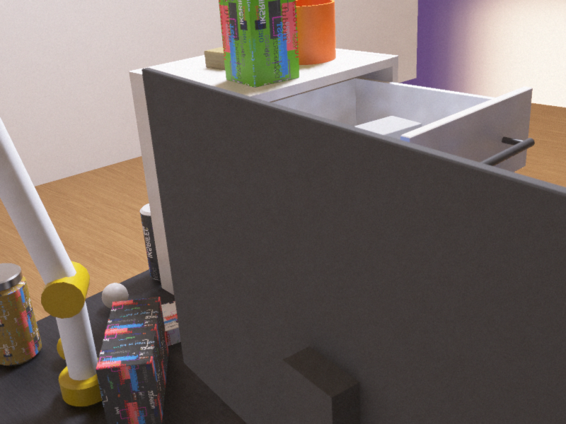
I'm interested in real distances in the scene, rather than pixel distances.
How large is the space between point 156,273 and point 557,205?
37.34 inches

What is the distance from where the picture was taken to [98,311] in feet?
3.581

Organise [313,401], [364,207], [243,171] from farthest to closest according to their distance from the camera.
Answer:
[243,171] → [313,401] → [364,207]

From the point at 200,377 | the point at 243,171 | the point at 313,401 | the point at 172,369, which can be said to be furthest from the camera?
the point at 172,369

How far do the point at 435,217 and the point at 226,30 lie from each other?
59.4 centimetres

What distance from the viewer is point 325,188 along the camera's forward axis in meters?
0.421

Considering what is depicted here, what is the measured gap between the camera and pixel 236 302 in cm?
57.6

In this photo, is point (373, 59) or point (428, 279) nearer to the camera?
point (428, 279)

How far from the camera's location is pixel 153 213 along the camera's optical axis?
1.087m

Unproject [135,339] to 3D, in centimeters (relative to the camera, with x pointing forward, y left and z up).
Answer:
(84.0, 18.8, -16.3)

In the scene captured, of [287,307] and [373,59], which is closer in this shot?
[287,307]

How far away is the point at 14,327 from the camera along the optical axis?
36.99 inches

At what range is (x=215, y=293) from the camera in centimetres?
60.7

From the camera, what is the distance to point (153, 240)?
1136 mm

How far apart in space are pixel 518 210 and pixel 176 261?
42.0cm

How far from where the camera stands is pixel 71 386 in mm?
859

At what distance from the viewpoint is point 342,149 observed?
39.6cm

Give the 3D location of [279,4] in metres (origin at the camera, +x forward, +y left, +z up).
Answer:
(0.835, 0.005, 0.263)

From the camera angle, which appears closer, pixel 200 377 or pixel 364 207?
pixel 364 207

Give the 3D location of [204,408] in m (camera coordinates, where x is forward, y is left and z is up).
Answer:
(0.854, 0.102, -0.255)

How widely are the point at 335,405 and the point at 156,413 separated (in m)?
0.444

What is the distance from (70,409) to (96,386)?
0.158 feet

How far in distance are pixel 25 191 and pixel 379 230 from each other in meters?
0.518
